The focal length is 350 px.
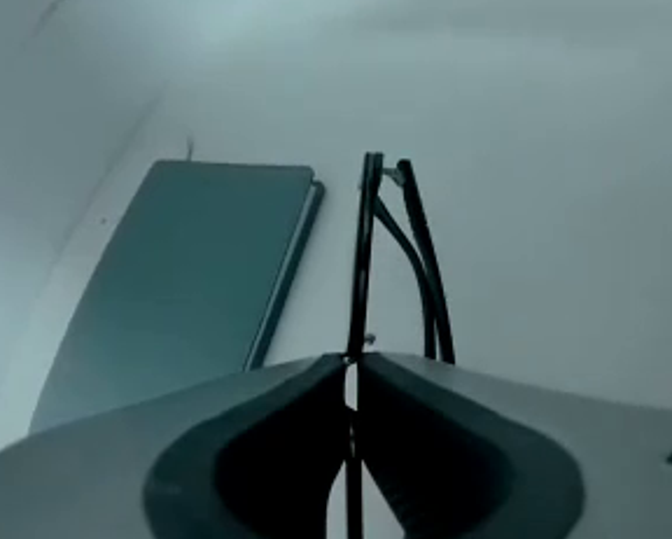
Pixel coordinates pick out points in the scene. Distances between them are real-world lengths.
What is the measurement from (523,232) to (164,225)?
204mm

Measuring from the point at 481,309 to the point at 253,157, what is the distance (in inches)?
6.59

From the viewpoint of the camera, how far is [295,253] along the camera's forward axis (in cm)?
17.6

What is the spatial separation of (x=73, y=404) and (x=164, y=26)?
1.165 feet

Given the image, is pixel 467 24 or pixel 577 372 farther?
pixel 467 24

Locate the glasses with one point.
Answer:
(365,257)

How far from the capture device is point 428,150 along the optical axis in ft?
0.58

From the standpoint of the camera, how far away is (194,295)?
18.3 cm

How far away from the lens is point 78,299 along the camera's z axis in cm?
23.6

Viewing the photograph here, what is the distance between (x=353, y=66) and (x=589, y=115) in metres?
0.16

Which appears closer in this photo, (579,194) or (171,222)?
(579,194)

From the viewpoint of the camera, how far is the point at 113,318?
0.20 m

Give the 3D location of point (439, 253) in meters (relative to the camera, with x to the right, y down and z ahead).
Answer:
(0.047, -0.007, 0.158)

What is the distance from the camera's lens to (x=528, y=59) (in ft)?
0.56

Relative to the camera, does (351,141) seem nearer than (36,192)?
Yes

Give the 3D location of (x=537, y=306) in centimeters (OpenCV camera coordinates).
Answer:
(8.2, 1.8, 13.5)

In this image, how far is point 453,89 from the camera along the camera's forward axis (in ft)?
0.61

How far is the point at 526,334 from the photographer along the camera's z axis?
13.4cm
